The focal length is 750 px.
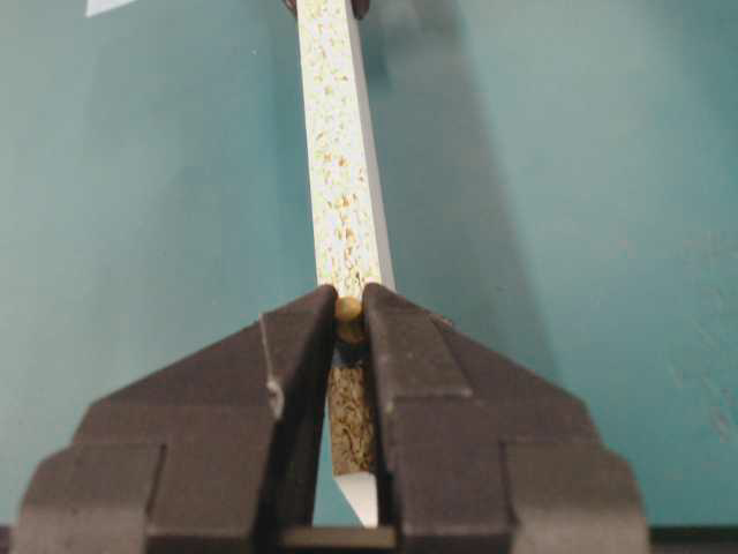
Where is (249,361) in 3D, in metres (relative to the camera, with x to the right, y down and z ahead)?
(-0.017, 0.011, 0.108)

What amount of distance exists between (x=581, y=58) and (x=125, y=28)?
186mm

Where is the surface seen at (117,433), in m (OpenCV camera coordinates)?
(-0.028, 0.016, 0.083)

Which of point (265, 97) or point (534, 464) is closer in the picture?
point (534, 464)

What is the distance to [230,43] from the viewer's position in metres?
0.298

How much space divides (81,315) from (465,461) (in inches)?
7.78

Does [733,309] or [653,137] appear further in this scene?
[653,137]

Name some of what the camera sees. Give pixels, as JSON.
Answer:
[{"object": "rod", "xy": [348, 311]}]

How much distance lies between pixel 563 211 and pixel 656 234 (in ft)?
0.094

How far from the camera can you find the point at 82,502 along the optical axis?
7.8 centimetres

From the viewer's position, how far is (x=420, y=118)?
26.4cm

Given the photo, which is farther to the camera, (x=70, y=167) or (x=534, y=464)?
(x=70, y=167)

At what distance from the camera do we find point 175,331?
23.8cm

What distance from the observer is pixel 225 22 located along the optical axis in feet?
0.999

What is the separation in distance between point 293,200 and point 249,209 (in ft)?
0.051

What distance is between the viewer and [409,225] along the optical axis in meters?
0.242

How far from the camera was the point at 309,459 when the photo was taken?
5.07 inches

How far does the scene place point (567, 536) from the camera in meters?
0.077
